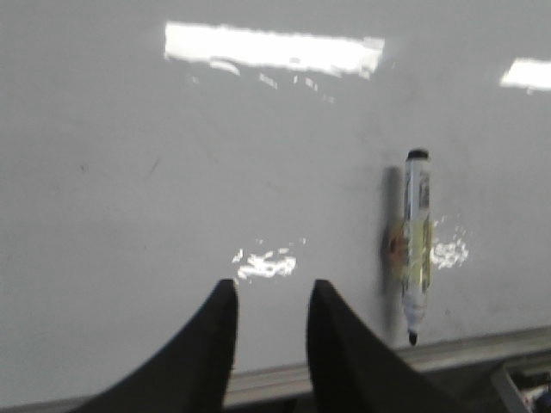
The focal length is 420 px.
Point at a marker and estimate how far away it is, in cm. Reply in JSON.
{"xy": [416, 274], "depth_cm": 27.4}
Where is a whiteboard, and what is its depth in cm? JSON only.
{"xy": [165, 172], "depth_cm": 24.4}
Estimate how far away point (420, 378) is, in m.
0.074
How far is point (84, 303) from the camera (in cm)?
22.7
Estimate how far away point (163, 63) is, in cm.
24.6
